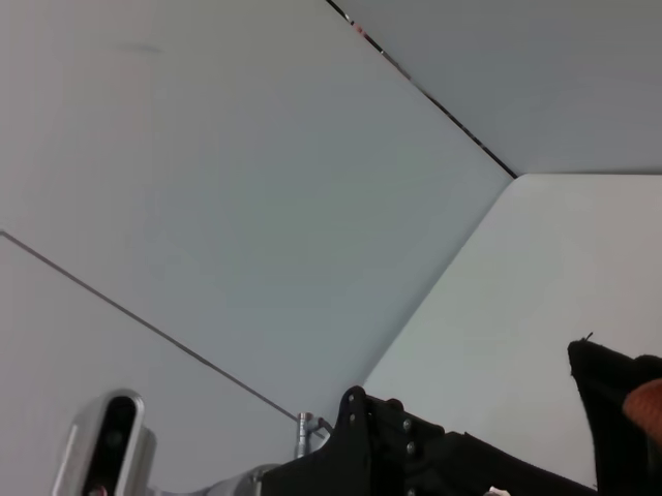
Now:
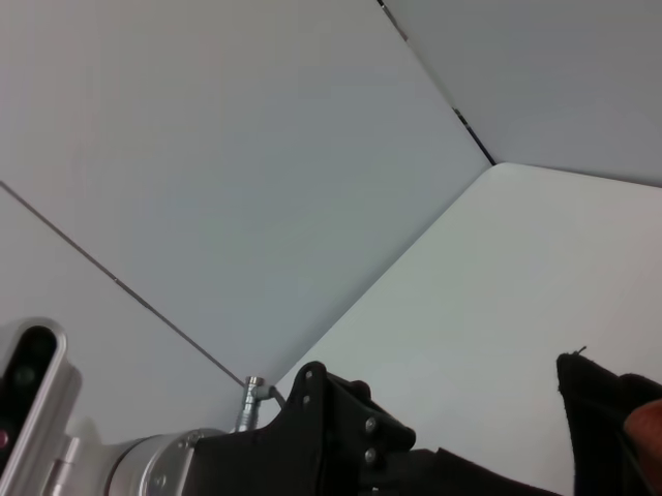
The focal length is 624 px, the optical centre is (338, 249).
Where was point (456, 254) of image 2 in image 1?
[491, 270]
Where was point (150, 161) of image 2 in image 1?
[191, 230]
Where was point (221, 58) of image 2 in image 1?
[241, 126]
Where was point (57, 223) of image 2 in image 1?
[116, 300]
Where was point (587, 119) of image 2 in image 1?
[590, 122]
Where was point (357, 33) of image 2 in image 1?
[361, 81]
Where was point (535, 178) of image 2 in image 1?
[555, 184]
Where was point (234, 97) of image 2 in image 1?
[257, 159]
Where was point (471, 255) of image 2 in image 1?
[504, 269]
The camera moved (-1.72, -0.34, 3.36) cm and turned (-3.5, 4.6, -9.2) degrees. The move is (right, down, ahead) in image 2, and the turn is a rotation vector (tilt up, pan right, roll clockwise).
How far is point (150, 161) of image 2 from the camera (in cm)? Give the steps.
Same point in image 1: (191, 230)
Lens distortion: small
Corrected for the turn = (191, 230) rotated by (3.5, -4.6, 9.2) degrees = (145, 163)
Disparity in x = 145 − 150 = -5 px, too small to triangulate
Depth by eye ≈ 61.5 cm
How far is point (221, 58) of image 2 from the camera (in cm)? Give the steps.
Same point in image 1: (241, 126)
Lens distortion: small
Corrected for the turn = (241, 126) rotated by (3.5, -4.6, 9.2) degrees = (212, 65)
Disparity in x = 212 − 221 = -9 px, too small to triangulate
Depth by eye ≈ 61.5 cm
